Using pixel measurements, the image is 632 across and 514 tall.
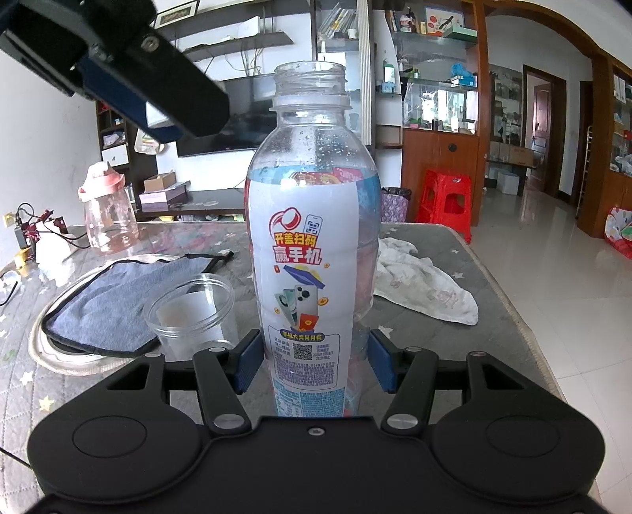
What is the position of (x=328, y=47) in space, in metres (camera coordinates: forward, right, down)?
(1.582, 0.078, -1.425)

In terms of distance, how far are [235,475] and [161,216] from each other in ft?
8.532

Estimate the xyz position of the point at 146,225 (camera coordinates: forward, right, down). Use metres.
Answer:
(0.668, -0.438, -0.096)

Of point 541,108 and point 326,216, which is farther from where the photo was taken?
point 541,108

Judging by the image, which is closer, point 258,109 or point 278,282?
point 278,282

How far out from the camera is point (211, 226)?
0.632 meters

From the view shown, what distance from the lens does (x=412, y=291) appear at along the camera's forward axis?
370 millimetres

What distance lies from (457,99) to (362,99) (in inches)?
39.92

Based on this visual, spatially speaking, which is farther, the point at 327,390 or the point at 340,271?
the point at 327,390

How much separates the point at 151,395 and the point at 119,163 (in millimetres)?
2763

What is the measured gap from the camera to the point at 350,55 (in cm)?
163.1

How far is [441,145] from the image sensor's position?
6.796ft

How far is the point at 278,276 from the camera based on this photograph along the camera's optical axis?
0.100 m

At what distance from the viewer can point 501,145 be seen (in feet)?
11.201

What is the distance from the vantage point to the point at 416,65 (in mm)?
1942

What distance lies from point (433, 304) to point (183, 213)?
210.1 centimetres

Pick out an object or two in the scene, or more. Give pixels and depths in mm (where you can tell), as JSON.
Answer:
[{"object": "table", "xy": [486, 300], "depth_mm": 352}, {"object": "grey cloth", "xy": [118, 304], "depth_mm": 364}, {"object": "bottle", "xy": [311, 253], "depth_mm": 93}, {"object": "clear cup", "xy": [191, 306]}]

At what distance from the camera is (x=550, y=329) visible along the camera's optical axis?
1.163m
